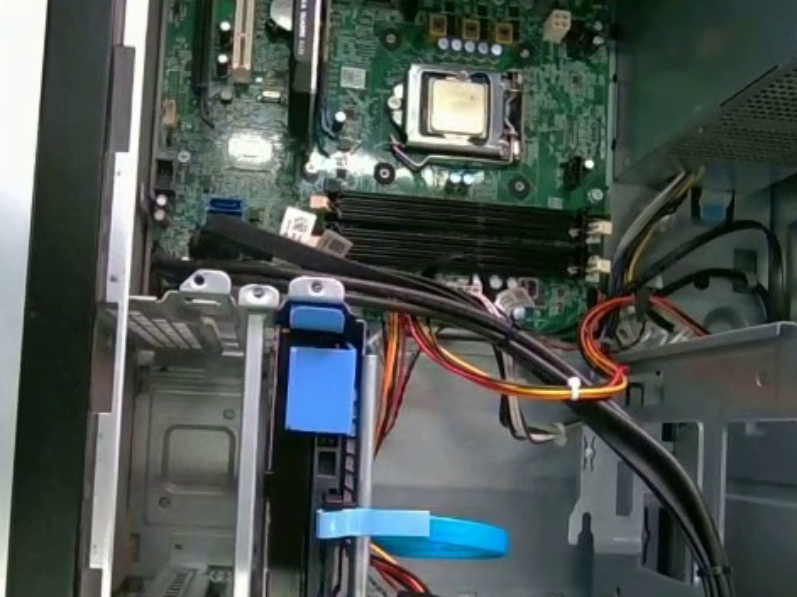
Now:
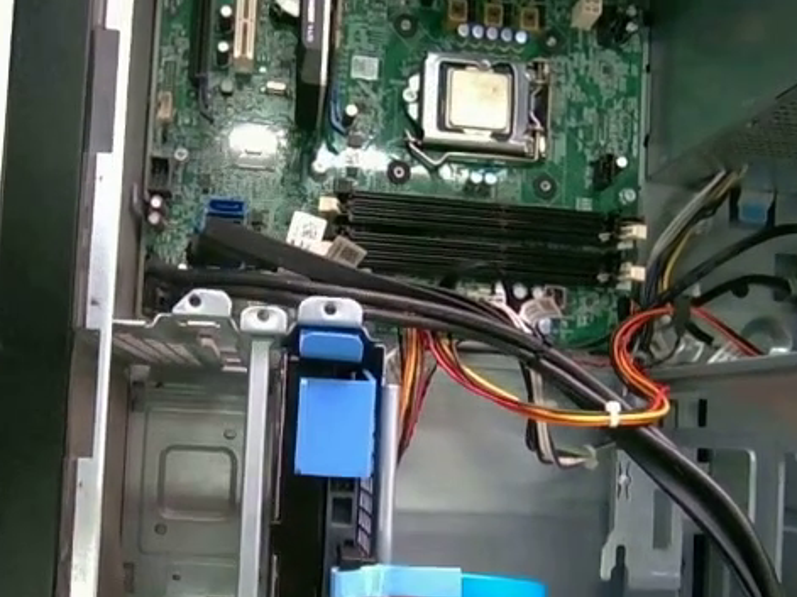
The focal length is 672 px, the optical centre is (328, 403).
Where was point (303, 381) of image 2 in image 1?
[293, 349]
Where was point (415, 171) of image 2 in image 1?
[399, 173]
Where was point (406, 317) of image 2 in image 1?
[389, 302]
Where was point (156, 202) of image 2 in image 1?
[161, 200]
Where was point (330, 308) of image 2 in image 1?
[317, 286]
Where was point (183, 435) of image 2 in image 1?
[185, 415]
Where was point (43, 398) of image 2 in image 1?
[70, 359]
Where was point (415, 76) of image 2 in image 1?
[399, 86]
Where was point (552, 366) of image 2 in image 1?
[521, 347]
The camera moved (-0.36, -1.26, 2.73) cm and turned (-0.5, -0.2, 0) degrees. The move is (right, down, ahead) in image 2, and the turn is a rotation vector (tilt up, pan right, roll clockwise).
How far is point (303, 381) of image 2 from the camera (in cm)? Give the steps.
In image 1: (293, 349)
Lens distortion: small
Without the rotation = (293, 349) rotated by (0.5, 0.2, 0) degrees = (295, 343)
Parallax in y = 343 - 381 = -38 px
Pixels from centre = 343 - 403 = -60 px
Depth = (focal length × move down - pixels from centre × move ahead) / parallax = (672 × (-1.26) - (-60) × 2.73) / (-38) = (-846.72 - (-163.8)) / (-38) = -682.92 / (-38) = 18.0 cm
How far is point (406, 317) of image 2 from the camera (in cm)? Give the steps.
In image 1: (389, 302)
Lens distortion: small
Without the rotation = (389, 302) rotated by (0.5, 0.2, 0) degrees = (391, 296)
Parallax in y = 296 - 317 = -21 px
Pixels from centre = 296 - 403 = -107 px
Depth = (focal length × move down - pixels from centre × move ahead) / parallax = (672 × (-1.26) - (-107) × 2.73) / (-21) = (-846.72 - (-292.11)) / (-21) = -554.61 / (-21) = 26.4 cm
